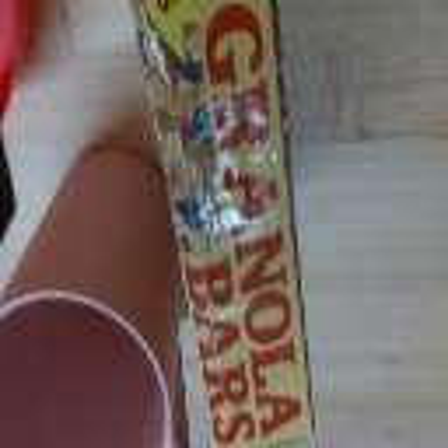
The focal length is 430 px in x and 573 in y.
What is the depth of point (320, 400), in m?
0.27
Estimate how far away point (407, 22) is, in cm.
19.7
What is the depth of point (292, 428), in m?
0.13
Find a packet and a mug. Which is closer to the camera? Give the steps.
Packet: pixel (236, 229), depth ≈ 11.5 cm
Mug: pixel (89, 334), depth ≈ 22.0 cm
Depths: 11.5 < 22.0
Answer: packet
